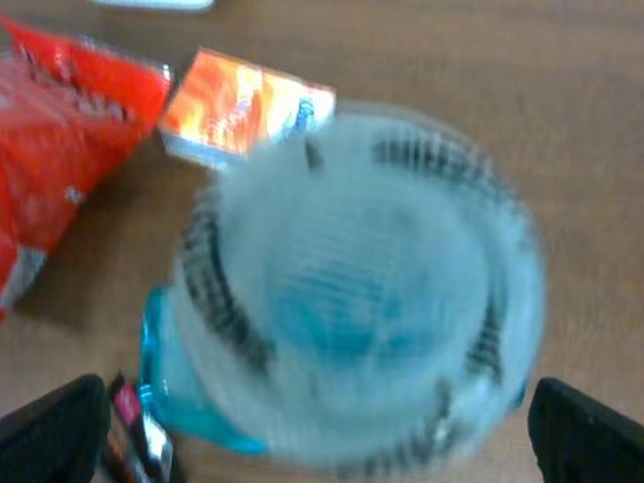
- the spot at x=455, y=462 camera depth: 19 centimetres.
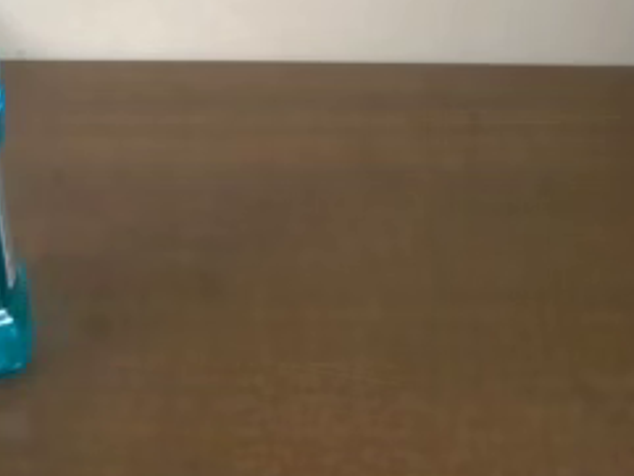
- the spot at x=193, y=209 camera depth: 45 centimetres.
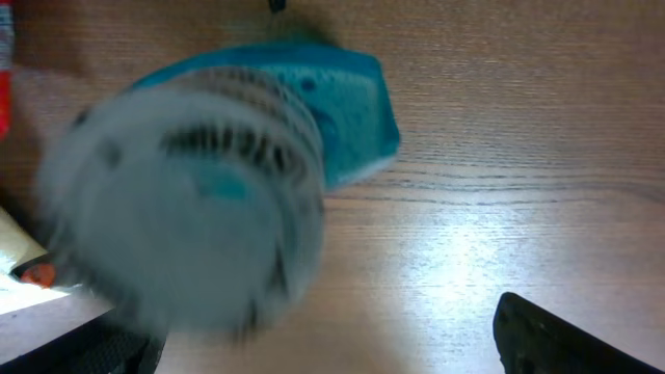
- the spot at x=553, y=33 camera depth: 19 centimetres.
